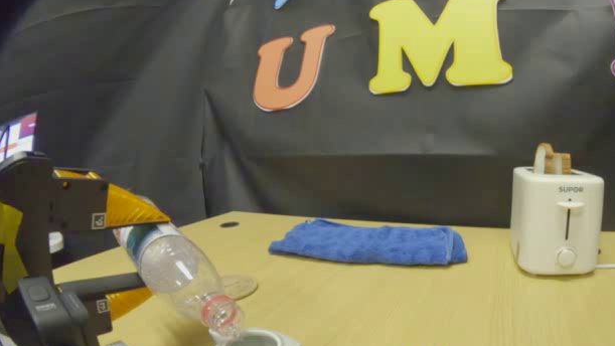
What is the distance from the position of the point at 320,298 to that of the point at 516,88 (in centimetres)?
56.6

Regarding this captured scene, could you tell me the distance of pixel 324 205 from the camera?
34.23 inches

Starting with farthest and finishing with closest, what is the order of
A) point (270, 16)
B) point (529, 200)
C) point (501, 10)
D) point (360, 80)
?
point (270, 16), point (360, 80), point (501, 10), point (529, 200)

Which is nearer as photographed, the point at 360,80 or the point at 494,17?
the point at 494,17

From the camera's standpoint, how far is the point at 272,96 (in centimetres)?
99.6

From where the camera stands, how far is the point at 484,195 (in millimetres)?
586

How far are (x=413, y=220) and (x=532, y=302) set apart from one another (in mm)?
434

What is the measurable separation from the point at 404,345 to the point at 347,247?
284 mm

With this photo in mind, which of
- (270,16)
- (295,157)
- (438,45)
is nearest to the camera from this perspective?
(438,45)

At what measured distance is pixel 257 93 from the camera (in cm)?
104.7

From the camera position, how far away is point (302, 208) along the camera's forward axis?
0.924 meters

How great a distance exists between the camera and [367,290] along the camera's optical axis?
15.76 inches

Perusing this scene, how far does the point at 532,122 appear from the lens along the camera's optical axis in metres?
0.502

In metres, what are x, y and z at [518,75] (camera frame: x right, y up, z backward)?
(0.396, 0.242, -0.516)

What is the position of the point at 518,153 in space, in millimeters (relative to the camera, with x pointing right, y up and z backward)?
(406, 56, -528)

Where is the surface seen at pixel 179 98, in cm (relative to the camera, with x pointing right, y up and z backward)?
(-51.9, 32.6, -113.9)

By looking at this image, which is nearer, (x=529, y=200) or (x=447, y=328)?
(x=447, y=328)

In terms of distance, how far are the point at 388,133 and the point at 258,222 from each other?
1.435ft

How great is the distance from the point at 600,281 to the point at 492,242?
23.9 cm

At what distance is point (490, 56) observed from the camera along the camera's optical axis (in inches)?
21.91

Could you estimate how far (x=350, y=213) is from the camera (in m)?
0.817

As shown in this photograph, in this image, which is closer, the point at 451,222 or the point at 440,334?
the point at 440,334

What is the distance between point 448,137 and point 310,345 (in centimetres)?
54.4
